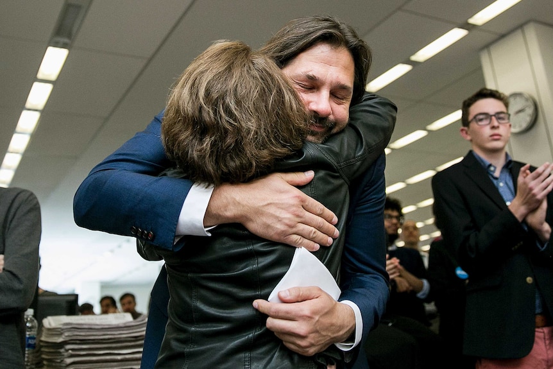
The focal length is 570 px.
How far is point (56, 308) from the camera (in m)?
2.50
